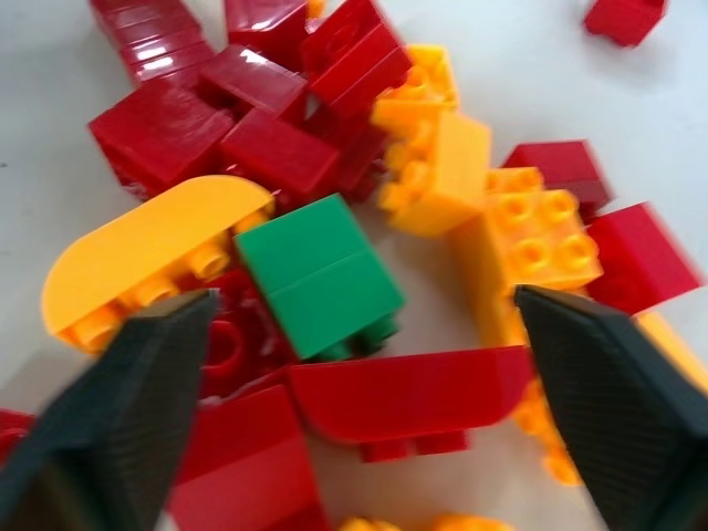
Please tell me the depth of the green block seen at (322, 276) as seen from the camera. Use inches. 4.4 inches
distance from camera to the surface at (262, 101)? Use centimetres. 13.4 centimetres
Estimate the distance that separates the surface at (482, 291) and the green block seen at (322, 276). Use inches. 2.1 inches
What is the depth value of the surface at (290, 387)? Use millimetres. 100 millimetres
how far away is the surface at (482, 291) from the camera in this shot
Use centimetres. 13.4 centimetres
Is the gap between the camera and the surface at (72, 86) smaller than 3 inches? No
